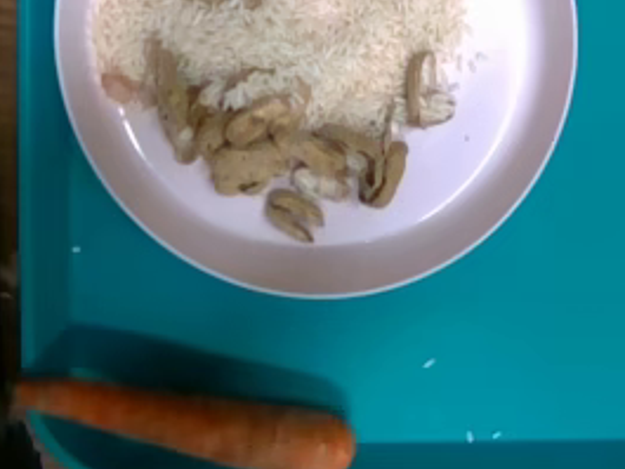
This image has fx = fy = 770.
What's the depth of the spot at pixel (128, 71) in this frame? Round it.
Around 28 cm.

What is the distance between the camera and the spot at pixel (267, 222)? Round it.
Around 30 cm.

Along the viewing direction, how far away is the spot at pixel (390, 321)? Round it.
Around 31 cm.

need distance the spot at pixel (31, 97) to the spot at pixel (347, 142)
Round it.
Around 11 cm.

